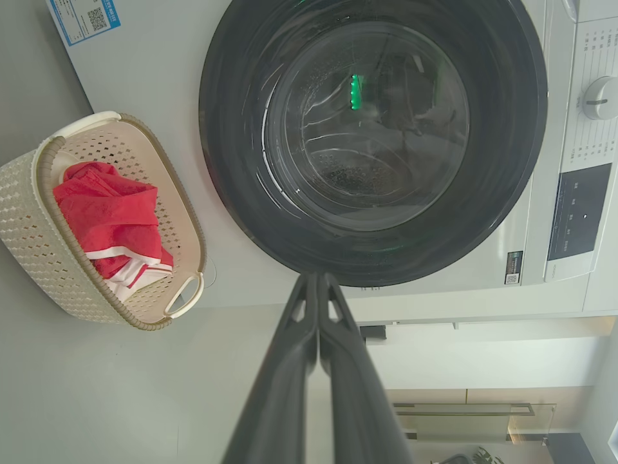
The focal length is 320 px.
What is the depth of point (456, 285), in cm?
57.3
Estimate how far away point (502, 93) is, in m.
0.398
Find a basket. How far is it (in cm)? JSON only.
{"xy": [20, 218], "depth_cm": 35.0}
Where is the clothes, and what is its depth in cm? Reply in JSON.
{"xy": [112, 218], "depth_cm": 41.9}
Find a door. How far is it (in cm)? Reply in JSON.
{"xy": [233, 160], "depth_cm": 48.8}
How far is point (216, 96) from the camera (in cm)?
45.0
